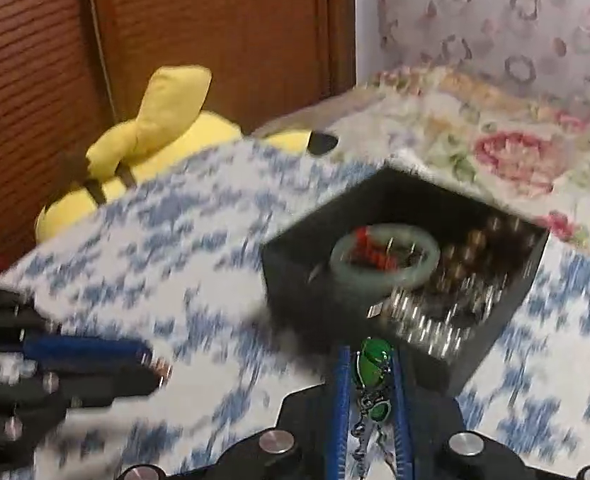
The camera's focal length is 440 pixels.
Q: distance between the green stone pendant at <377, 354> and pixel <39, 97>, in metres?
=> 0.880
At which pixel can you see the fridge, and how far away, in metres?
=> not in frame
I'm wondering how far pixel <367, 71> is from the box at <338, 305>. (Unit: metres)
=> 2.275
